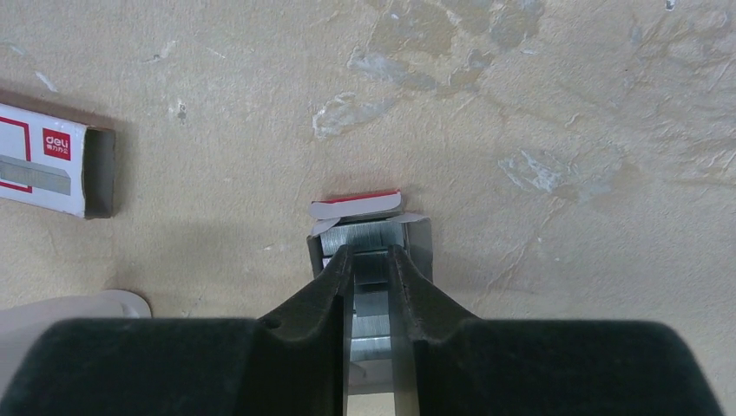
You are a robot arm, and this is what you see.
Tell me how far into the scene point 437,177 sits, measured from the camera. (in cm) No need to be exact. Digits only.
15
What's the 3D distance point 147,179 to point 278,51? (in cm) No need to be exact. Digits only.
8
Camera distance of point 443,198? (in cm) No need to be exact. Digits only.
15
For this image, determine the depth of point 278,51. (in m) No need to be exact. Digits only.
0.14
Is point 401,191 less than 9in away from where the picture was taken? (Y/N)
Y.
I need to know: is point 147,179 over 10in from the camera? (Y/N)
N.
